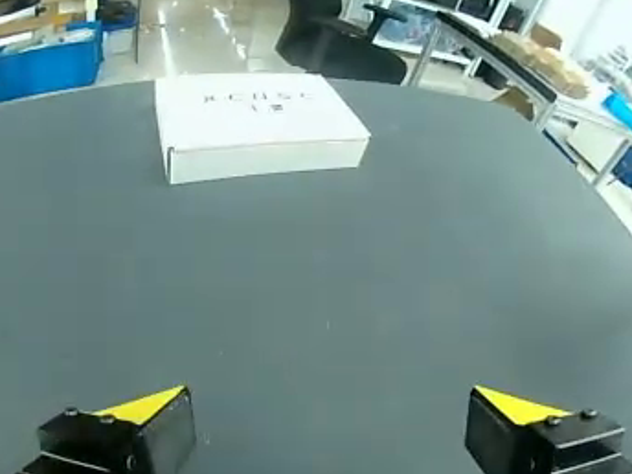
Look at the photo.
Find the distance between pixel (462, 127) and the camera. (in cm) 56.2 centimetres.
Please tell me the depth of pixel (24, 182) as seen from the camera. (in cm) 29.0 centimetres.
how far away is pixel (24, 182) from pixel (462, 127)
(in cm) 58.5 centimetres.
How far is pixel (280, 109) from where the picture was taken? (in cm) 39.1 centimetres.
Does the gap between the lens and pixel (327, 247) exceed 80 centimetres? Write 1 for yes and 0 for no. 0
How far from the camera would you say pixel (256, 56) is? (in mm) 2329 millimetres.
